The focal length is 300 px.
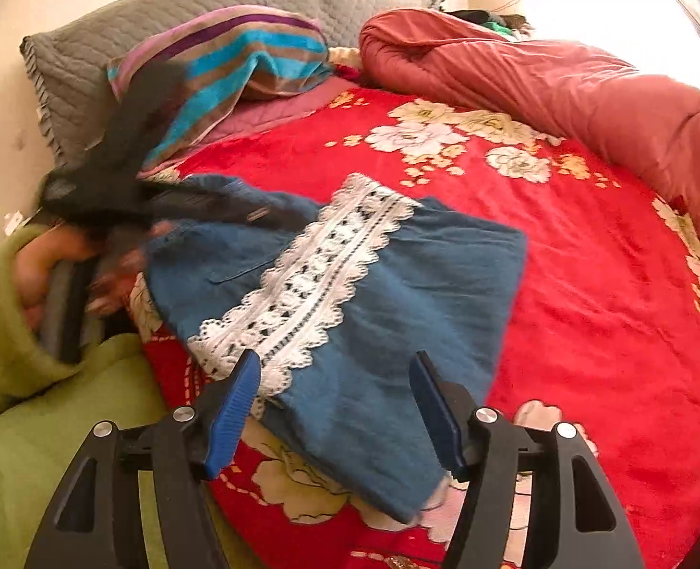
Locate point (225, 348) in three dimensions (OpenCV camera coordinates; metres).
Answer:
(-0.074, 0.039, 0.163)

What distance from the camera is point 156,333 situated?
0.22 m

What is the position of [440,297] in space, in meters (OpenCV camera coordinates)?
(0.059, 0.009, 0.189)

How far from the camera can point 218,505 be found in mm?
129

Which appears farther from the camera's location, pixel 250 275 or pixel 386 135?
pixel 386 135

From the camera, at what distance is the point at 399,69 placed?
2.101 ft

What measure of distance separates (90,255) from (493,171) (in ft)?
1.44

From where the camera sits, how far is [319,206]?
11.25 inches

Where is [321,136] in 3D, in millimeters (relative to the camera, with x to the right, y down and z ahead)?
(-47, -261, 474)

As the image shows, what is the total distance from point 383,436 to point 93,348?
0.26 metres

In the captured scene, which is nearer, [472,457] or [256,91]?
[472,457]

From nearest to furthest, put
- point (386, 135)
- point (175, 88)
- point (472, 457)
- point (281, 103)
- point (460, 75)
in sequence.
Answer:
point (472, 457) → point (175, 88) → point (386, 135) → point (460, 75) → point (281, 103)

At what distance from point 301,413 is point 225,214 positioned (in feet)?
0.39

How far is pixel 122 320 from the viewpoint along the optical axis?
25.3cm

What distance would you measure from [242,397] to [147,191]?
4.64 inches

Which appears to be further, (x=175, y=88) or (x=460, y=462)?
(x=175, y=88)

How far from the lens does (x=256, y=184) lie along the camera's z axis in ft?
1.23

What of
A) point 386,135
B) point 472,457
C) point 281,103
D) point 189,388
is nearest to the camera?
point 472,457

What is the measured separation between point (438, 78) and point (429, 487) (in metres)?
0.80

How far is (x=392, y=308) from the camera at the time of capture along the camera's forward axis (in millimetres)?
186

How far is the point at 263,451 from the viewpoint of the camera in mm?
143

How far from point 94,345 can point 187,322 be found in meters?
0.12

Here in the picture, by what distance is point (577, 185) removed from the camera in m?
0.32
